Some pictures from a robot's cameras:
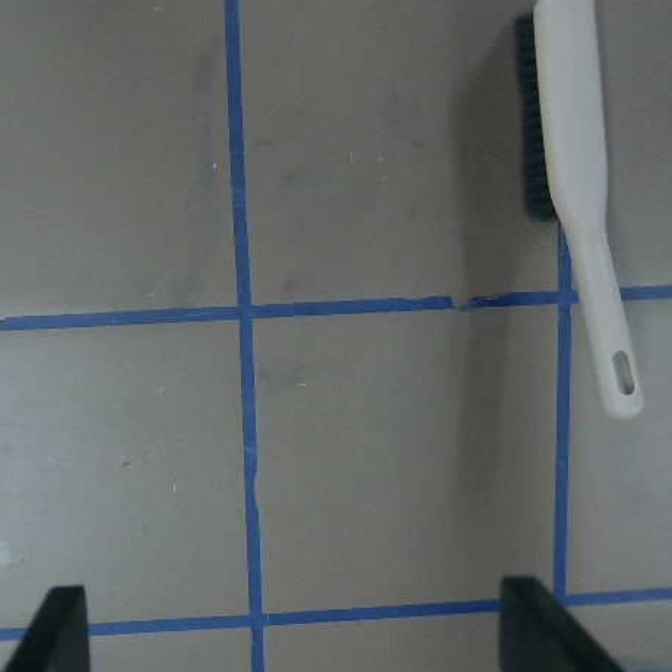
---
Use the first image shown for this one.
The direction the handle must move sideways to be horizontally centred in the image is left.
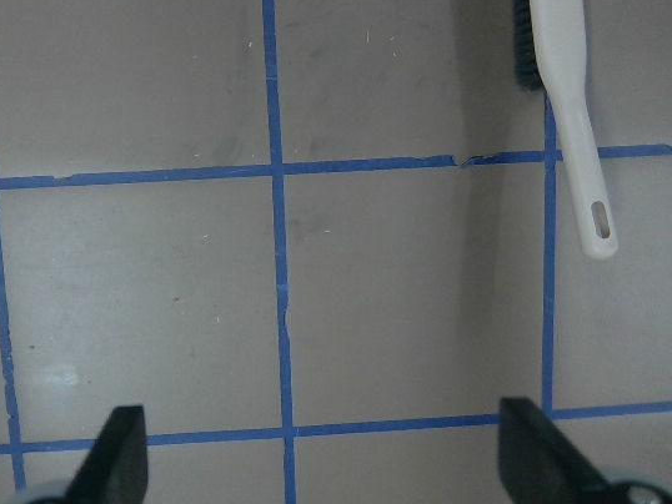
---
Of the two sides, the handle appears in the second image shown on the right.
